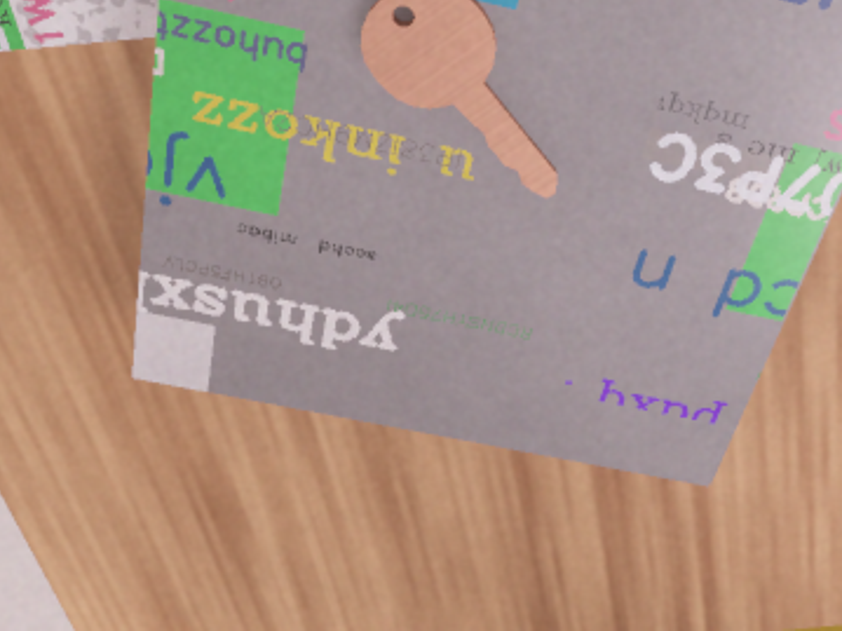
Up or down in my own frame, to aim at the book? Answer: up
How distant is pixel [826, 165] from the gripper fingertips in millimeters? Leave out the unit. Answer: 123
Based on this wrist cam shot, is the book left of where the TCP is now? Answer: nope
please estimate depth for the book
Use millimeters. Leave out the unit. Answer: 191
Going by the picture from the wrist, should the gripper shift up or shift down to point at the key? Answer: up
